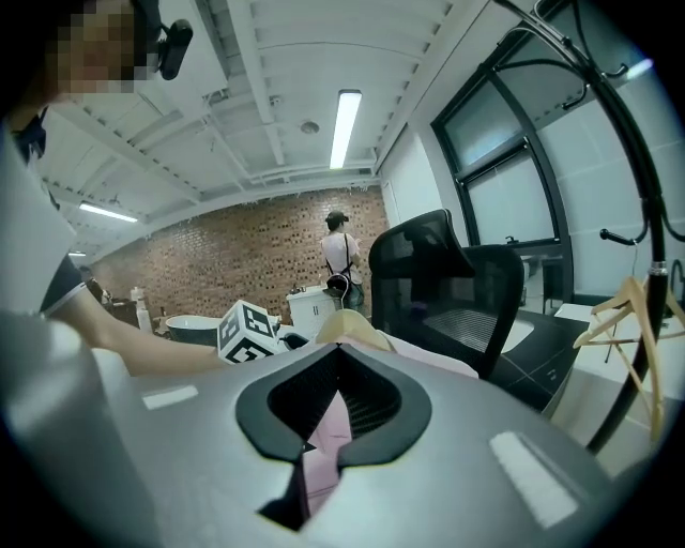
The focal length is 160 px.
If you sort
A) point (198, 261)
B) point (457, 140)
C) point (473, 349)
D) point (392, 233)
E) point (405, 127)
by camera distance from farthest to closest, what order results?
point (198, 261)
point (405, 127)
point (457, 140)
point (392, 233)
point (473, 349)

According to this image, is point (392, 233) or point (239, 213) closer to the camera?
point (392, 233)

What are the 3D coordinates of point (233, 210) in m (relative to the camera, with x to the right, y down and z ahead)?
(-1.924, -1.020, 2.456)

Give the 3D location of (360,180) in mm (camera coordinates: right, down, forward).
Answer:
(310, -1563, 2667)

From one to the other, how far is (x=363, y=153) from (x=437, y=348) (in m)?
2.968

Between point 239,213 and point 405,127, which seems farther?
point 239,213

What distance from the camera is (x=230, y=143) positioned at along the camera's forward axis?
1.526 m

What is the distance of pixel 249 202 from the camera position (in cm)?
249.9

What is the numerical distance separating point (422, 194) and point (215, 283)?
3447 millimetres

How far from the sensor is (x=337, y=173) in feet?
8.727

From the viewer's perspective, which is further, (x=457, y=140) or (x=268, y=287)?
(x=268, y=287)

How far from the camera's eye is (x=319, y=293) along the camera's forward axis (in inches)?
84.60

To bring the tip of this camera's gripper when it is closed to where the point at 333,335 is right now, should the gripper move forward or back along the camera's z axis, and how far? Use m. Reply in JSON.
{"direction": "forward", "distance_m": 0.196}

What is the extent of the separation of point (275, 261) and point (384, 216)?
2063mm

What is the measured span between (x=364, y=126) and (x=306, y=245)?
1.994m

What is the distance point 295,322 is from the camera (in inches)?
85.13

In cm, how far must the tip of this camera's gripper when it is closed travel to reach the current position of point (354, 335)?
19.3

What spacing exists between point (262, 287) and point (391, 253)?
99.28 inches

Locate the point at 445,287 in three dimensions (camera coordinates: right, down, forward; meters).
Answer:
(0.264, 0.050, 0.373)

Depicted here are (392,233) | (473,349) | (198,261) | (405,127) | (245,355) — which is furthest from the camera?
(198,261)

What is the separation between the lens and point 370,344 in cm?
26.6

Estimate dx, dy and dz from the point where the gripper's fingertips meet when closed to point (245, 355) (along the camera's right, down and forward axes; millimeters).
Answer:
(-132, 73, 88)

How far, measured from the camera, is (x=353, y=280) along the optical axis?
68.09 inches

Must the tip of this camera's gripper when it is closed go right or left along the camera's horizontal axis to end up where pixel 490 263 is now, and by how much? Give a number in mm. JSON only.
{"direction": "right", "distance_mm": 329}

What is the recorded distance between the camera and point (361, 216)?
108.57 inches

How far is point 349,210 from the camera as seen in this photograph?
2.735 metres

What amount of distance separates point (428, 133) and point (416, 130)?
166mm
